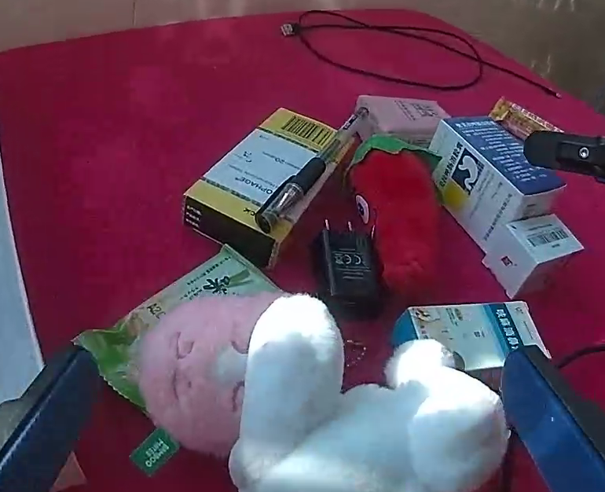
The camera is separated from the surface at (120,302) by 21.2 cm.
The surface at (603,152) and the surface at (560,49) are 130.5 cm apart.
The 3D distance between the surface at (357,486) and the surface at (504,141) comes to 24.6 cm.
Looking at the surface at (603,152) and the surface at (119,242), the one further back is the surface at (119,242).
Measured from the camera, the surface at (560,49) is 119.4 cm away.
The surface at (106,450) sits 16.2 cm from the camera.
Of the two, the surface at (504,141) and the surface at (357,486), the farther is the surface at (504,141).
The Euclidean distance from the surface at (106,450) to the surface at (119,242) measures 11.1 cm.
